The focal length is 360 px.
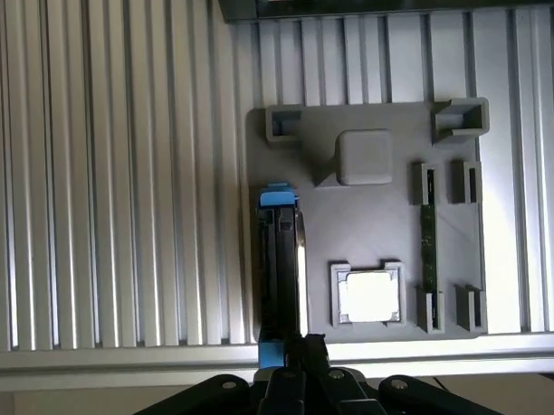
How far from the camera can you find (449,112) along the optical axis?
0.991 feet

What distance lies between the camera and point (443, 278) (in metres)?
0.315

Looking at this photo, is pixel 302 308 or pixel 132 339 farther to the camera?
pixel 132 339

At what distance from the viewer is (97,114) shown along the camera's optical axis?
33.2 centimetres

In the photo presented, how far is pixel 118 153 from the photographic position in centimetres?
33.1

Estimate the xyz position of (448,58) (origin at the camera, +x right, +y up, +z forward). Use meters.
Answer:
(0.157, 0.137, 0.326)

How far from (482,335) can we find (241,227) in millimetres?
242

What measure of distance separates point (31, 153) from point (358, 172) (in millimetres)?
313

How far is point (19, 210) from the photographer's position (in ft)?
1.089

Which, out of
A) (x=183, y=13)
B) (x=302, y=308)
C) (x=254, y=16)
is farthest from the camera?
(x=183, y=13)

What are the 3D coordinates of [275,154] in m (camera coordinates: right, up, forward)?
(-0.001, 0.048, 0.324)

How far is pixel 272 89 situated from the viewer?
33.0 centimetres

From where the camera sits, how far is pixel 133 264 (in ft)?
1.086

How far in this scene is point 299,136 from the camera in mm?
286

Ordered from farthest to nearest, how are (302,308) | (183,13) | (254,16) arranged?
1. (183,13)
2. (254,16)
3. (302,308)

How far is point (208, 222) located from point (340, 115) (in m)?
0.155

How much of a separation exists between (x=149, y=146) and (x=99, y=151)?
0.048m

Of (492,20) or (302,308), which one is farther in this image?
(492,20)

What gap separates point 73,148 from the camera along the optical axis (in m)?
0.332

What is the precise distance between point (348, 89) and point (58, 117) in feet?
0.894

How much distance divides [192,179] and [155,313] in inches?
5.11

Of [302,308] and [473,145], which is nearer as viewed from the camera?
[302,308]

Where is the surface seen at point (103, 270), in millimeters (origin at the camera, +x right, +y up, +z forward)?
(-163, -60, 331)
